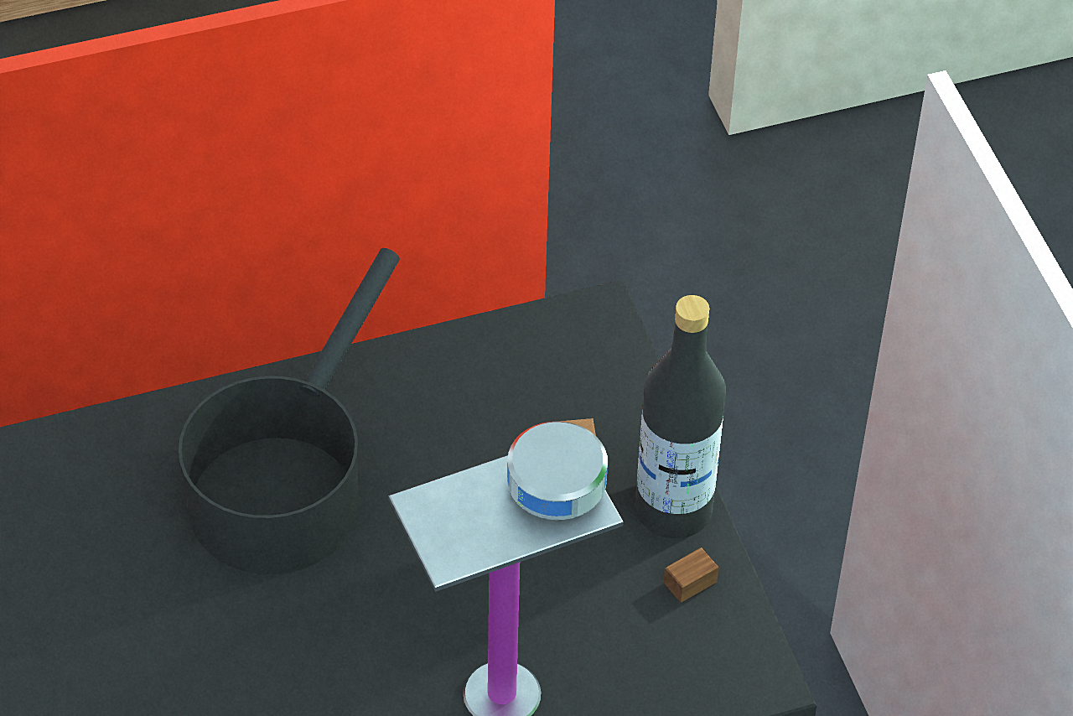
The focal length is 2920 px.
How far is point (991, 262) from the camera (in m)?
2.91
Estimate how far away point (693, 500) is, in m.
2.79
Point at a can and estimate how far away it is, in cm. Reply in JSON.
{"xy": [557, 470], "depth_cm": 246.2}
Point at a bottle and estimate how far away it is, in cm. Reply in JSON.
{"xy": [681, 430], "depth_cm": 269.5}
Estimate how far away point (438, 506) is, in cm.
247.9
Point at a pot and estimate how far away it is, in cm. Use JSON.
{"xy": [279, 458], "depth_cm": 287.4}
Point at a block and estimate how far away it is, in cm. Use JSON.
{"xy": [691, 574], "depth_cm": 276.7}
